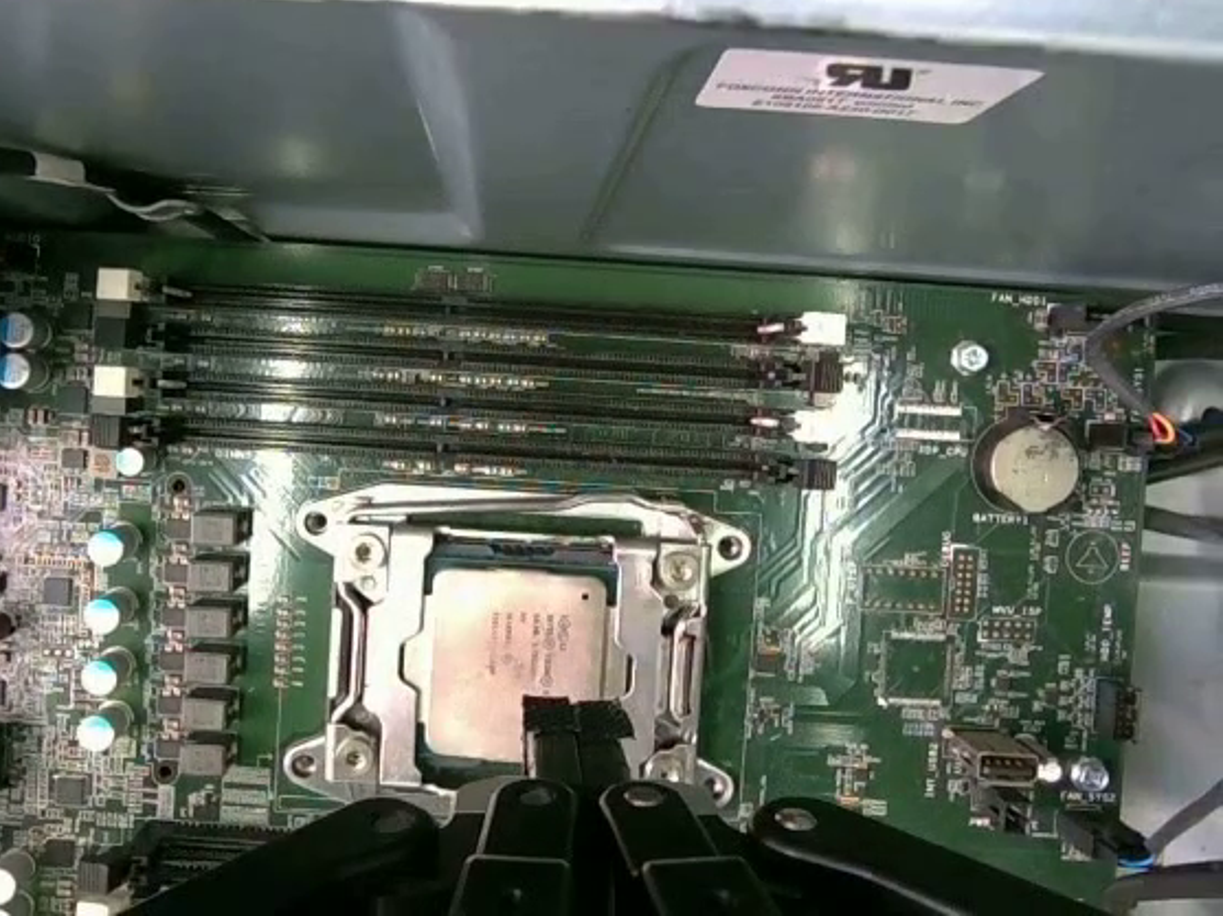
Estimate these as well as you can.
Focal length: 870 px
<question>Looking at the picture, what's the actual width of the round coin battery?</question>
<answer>2.3 centimetres</answer>
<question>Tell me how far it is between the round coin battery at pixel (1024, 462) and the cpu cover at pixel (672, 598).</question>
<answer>8.4 centimetres</answer>
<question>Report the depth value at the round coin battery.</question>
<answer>19.2 centimetres</answer>
